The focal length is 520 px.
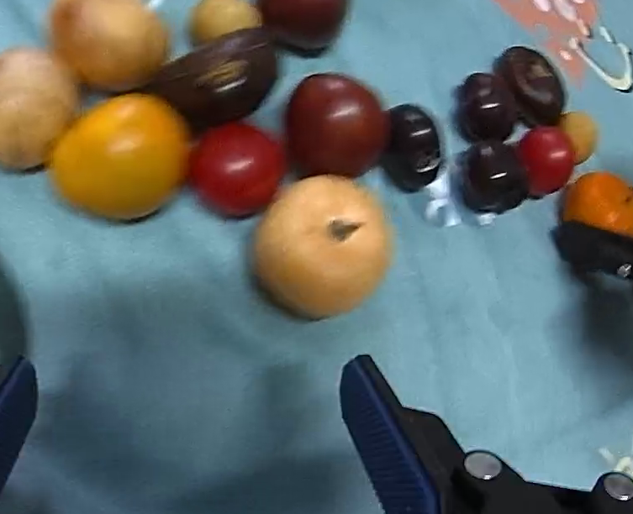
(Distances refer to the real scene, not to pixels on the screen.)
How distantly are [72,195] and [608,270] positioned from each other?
212mm

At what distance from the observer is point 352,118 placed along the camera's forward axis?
0.541 ft

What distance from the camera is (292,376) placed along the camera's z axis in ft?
0.54

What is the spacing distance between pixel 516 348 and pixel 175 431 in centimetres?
13.9

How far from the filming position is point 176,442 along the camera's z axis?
145 mm

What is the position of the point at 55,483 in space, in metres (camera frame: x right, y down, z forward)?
(-0.073, 0.069, 0.128)

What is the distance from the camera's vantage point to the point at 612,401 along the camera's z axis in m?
0.22

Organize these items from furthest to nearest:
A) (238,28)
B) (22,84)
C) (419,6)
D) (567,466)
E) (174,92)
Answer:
(419,6) > (567,466) > (238,28) > (174,92) > (22,84)

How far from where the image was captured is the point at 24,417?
3.70 inches

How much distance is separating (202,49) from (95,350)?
0.330 ft

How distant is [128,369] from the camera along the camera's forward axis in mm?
146

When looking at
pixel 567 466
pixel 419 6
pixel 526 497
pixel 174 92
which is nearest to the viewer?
pixel 526 497

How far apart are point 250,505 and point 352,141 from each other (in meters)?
0.12

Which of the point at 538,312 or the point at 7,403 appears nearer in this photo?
the point at 7,403

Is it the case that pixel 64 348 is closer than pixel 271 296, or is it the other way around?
pixel 64 348

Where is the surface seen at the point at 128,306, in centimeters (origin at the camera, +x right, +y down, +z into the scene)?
(-5.7, 1.6, 15.1)

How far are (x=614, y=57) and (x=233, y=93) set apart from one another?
1.014 feet

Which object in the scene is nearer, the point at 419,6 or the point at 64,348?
the point at 64,348

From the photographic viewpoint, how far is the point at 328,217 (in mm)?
153

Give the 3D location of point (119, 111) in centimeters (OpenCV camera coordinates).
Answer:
(-5.6, -4.2, 13.7)

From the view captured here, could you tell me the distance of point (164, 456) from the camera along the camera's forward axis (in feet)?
0.47

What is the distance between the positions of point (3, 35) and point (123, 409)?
0.481 feet

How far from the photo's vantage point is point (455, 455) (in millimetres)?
89
